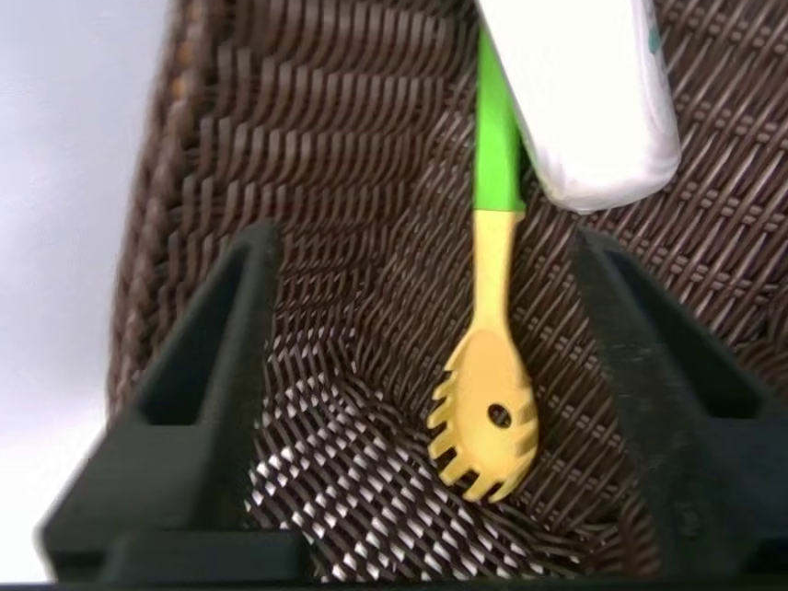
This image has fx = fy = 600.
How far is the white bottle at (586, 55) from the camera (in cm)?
13.7
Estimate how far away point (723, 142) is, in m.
0.169
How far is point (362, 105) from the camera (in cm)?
19.9
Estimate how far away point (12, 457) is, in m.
0.222
